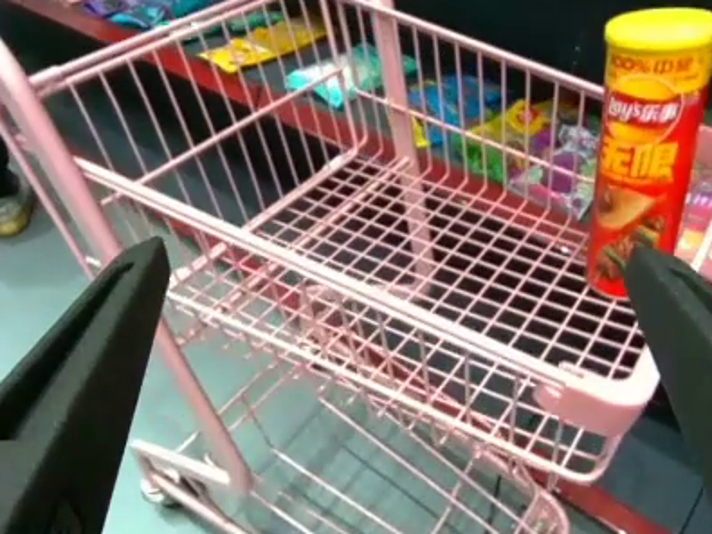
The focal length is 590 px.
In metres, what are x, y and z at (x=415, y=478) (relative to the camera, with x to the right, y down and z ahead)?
(0.102, 0.358, 0.978)

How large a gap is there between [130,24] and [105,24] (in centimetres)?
6.9

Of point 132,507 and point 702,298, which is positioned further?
point 132,507

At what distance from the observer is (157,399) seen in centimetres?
112.9

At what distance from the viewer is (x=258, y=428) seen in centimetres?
106.7

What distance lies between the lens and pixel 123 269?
0.12 m

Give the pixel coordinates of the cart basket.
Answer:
[410, 262]

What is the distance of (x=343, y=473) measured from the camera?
100.2cm

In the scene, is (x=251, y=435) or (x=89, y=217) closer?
(x=89, y=217)

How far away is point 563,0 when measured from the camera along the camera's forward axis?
884 millimetres

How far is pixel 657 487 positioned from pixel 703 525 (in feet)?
0.25

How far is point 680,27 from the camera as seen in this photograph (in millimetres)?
369

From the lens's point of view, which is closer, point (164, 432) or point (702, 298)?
point (702, 298)

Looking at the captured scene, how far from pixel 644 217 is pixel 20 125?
43.8 centimetres

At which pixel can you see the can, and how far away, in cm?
(651, 143), 39.7 cm

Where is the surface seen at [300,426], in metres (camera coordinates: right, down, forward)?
(-0.100, 0.293, 1.065)

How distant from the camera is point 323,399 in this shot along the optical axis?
43.56 inches

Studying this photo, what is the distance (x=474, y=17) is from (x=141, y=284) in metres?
0.99

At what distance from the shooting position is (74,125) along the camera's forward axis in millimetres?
1907
